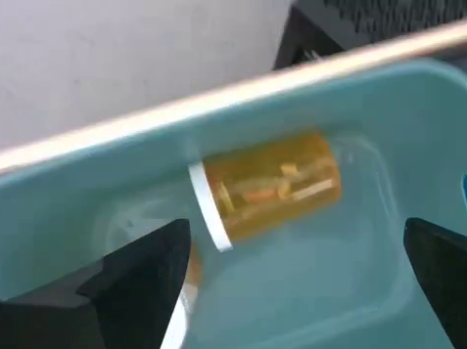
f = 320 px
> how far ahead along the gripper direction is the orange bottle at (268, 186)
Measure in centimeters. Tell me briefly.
Still 4.6 cm.
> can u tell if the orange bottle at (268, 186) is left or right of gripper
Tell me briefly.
Hmm, left.
